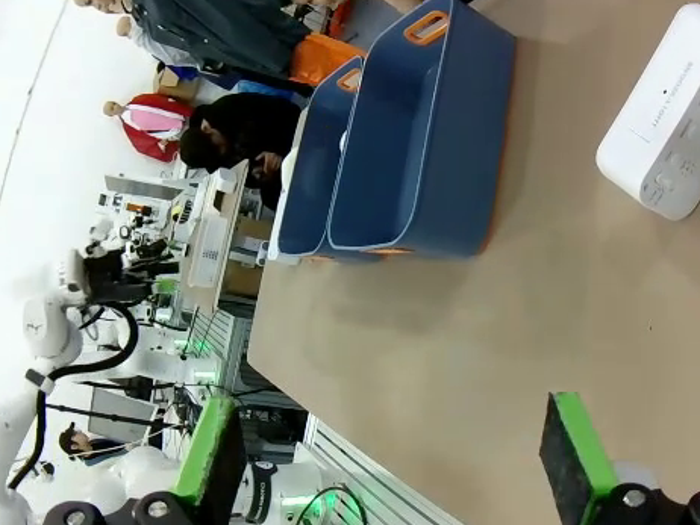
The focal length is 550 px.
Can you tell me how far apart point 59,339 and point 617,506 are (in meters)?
1.008

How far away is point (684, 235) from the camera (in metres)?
0.327

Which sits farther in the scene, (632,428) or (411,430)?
(411,430)

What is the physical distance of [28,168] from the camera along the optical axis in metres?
4.086

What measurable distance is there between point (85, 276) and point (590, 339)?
83.5 centimetres

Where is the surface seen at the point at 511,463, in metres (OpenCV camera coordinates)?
(0.135, 0.171, 0.430)

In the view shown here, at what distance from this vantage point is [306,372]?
2.847 feet

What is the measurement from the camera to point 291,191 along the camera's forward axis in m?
0.847

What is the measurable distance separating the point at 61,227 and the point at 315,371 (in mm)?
4312

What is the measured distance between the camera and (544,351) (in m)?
0.428

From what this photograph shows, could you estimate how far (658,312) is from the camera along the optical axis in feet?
1.100

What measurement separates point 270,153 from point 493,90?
2.446m

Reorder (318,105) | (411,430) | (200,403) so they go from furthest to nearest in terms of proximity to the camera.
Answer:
(200,403) > (318,105) > (411,430)

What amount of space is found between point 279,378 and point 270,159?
6.639 ft

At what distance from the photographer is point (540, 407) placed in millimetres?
417

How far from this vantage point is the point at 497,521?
0.426 metres

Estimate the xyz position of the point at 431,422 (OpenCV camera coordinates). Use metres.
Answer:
(0.083, 0.166, 0.546)

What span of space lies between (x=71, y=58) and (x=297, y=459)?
431.2 cm

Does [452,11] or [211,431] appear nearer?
[211,431]

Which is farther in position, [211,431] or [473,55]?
[473,55]

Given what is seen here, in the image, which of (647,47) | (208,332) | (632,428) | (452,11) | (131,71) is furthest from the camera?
(131,71)

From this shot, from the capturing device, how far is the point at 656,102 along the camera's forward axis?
0.933 ft

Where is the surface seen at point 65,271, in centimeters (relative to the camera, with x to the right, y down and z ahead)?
(-50.1, 1.7, 88.1)
